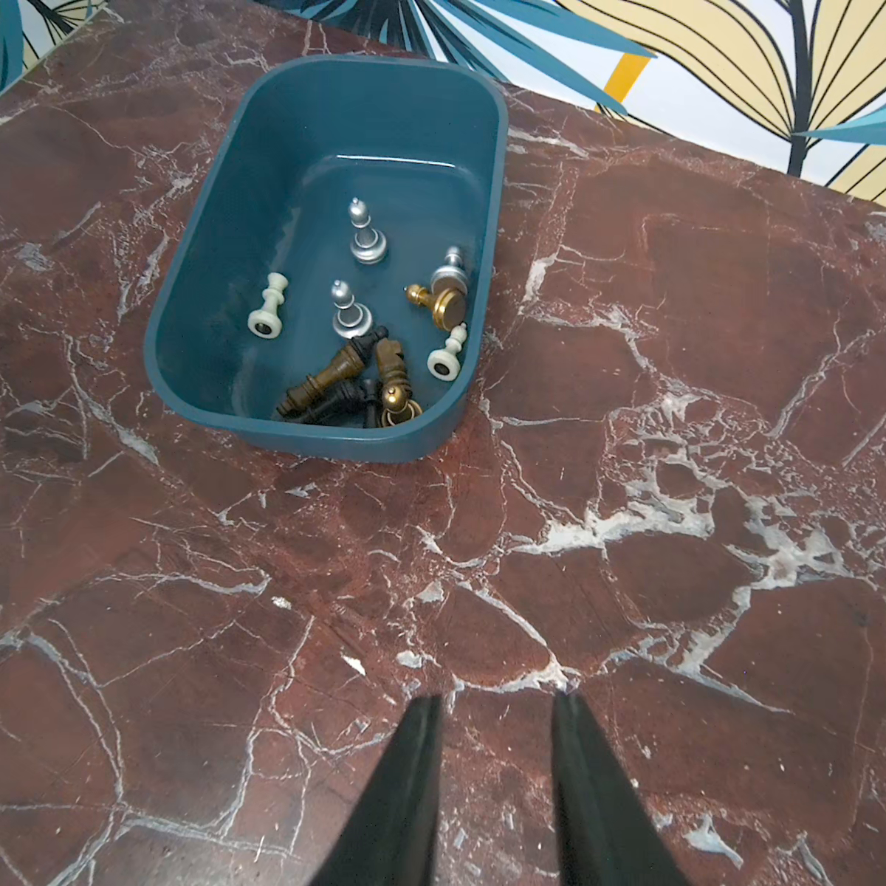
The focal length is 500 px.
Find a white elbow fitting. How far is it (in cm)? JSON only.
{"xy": [263, 321], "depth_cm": 30.5}
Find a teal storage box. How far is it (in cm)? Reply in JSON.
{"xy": [381, 131], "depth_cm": 35.5}
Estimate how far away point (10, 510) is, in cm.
28.1
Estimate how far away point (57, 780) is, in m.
0.233
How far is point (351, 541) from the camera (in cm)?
27.4
